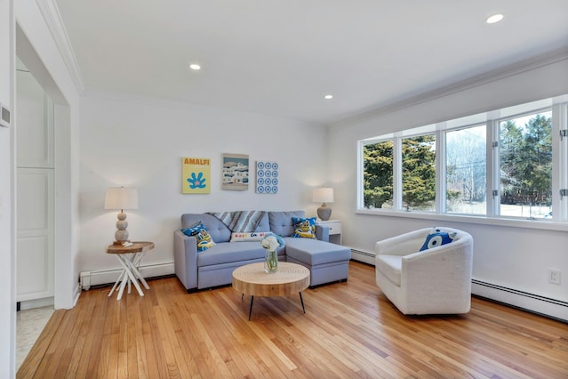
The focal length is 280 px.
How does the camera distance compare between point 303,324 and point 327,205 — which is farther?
point 327,205

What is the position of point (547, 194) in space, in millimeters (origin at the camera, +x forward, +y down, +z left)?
(2816, 49, -2647)

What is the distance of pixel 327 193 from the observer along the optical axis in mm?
4874

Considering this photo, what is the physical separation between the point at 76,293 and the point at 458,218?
4.48m

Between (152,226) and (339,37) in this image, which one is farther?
(152,226)

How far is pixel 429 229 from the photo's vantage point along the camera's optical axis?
3340 mm

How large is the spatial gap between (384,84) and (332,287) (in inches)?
100

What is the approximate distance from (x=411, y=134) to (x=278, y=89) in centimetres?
212

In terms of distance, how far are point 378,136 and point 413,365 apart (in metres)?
3.29

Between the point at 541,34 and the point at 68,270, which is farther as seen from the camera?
the point at 68,270

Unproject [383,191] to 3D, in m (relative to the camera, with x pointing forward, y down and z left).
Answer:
(4.58, 0.04, -1.63)

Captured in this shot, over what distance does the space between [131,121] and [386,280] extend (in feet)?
12.2

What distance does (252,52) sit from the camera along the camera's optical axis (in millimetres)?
2582

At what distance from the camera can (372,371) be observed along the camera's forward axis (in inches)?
73.3

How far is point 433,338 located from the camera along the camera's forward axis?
7.42 ft

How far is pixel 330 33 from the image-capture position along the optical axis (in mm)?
2267

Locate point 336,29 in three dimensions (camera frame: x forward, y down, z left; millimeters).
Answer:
(2220, -1263, -415)

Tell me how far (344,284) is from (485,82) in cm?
283

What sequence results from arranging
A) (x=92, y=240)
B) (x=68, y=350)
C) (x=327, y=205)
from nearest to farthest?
1. (x=68, y=350)
2. (x=92, y=240)
3. (x=327, y=205)

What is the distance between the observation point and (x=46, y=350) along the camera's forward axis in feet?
6.96

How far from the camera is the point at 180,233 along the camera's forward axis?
12.1 ft

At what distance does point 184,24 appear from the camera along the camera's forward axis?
216cm

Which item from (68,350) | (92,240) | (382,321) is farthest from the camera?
(92,240)
